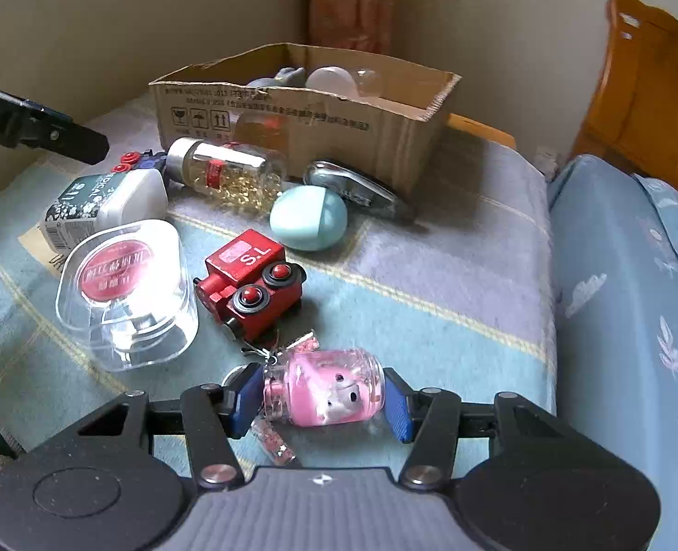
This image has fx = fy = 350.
- From where this photo was taken, how far away is the glittery pink charm @ (274, 440) in cm? Reply in plain English.
- The camera is 13.0cm from the glittery pink charm @ (274, 440).
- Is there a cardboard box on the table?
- Yes, an open cardboard box sits toward the back of the table.
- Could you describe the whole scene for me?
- A black gripper with blue pads is holding a small clear jar with a pink figure inside, above a table covered with a blue and grey cloth. Scattered nearby are a red toy vehicle, a clear container with a red label, a mint-green rounded item and some bottles, with an open cardboard box behind them. On the right there is blue patterned fabric and an orange-brown wooden piece of furniture.
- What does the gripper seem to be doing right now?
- Grasping a small jar-shaped trinket
